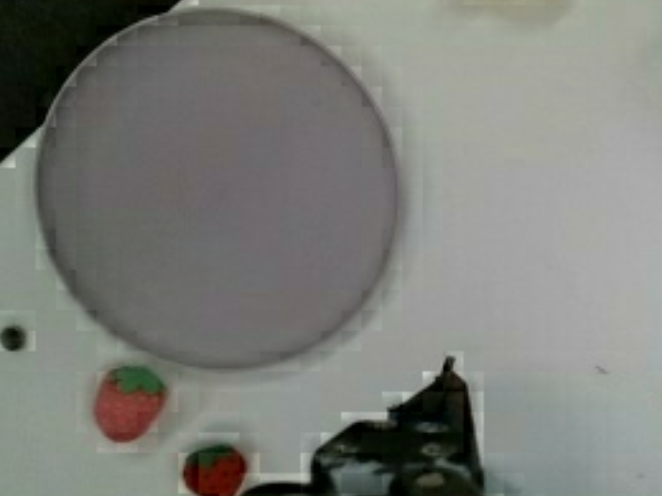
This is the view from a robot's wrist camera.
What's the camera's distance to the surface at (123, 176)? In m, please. 0.576 m
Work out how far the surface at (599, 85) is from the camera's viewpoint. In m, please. 0.544 m
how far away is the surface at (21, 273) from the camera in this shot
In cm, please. 58.5 cm
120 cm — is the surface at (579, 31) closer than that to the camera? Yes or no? Yes
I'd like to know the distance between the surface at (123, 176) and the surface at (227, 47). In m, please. 0.117 m
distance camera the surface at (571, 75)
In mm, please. 547 mm
